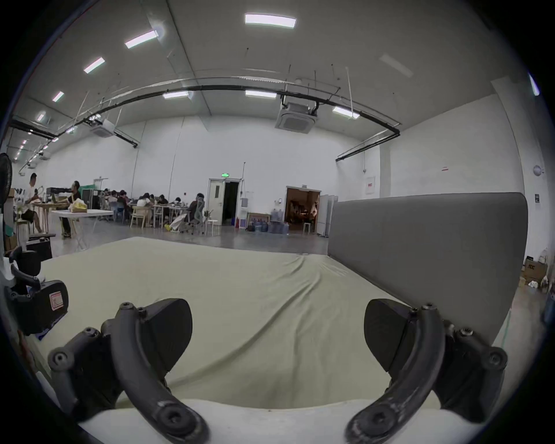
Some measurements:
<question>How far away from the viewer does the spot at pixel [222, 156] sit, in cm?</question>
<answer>674.1 cm.</answer>
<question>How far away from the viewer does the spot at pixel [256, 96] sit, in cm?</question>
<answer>522.7 cm.</answer>
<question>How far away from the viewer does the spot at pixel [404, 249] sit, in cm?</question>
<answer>62.7 cm.</answer>
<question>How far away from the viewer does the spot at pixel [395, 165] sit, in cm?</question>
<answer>613.3 cm.</answer>
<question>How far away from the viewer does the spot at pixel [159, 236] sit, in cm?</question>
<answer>350.8 cm.</answer>
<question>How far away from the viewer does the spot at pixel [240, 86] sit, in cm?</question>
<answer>307.2 cm.</answer>
